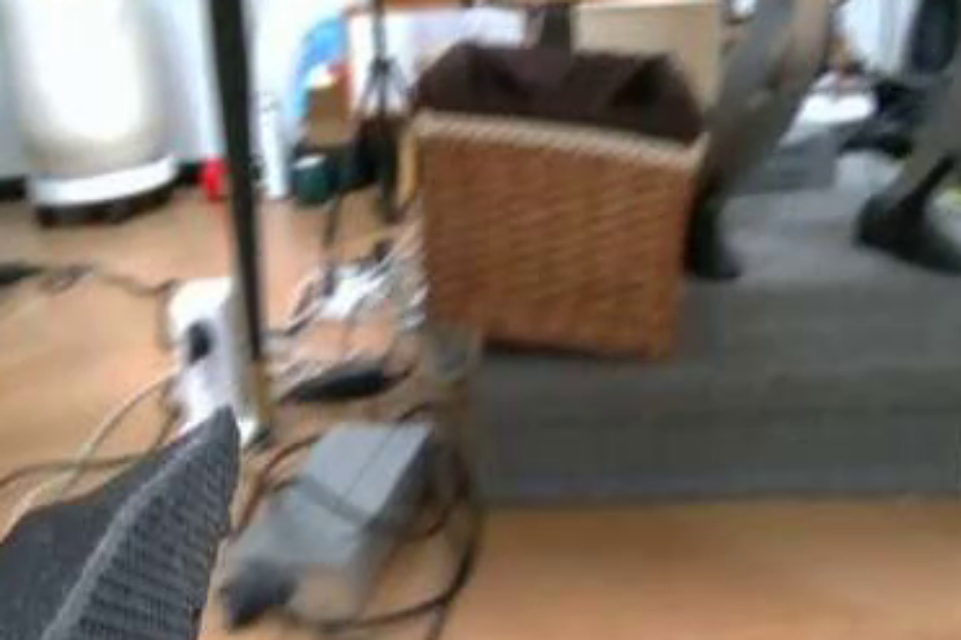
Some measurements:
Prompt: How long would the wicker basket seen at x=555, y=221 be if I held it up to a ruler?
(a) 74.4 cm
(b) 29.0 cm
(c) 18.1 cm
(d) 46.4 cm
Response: b

